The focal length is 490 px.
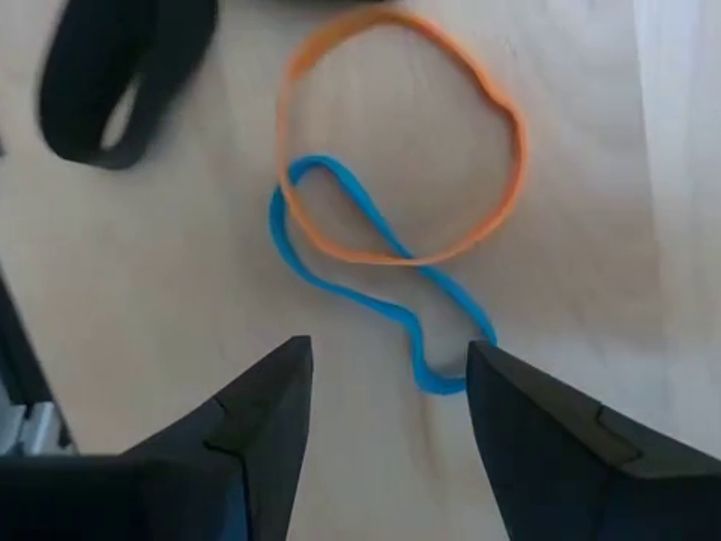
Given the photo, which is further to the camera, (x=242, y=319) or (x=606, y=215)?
(x=242, y=319)

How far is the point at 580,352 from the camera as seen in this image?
0.404 ft

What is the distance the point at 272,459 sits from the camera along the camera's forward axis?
69 mm

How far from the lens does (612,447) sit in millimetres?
62

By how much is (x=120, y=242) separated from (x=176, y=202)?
0.02m

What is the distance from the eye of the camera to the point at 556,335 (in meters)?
0.12

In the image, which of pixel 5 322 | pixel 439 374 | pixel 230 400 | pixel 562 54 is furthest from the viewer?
pixel 5 322

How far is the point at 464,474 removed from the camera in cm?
13.8

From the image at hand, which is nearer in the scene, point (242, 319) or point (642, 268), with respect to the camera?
point (642, 268)

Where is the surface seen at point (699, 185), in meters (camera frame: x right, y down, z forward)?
(0.075, -0.019, 0.108)

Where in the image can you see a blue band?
[376,278]

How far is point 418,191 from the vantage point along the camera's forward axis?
12.0 cm

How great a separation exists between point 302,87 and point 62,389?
126 millimetres

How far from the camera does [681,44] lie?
10.2cm

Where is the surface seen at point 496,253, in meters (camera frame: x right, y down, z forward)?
(0.033, -0.004, 0.120)

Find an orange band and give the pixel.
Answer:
[407,143]

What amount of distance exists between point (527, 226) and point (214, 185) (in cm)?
8.1

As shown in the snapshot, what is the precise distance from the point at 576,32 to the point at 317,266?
0.08 metres

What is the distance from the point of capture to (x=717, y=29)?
3.95 inches

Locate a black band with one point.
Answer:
(111, 75)
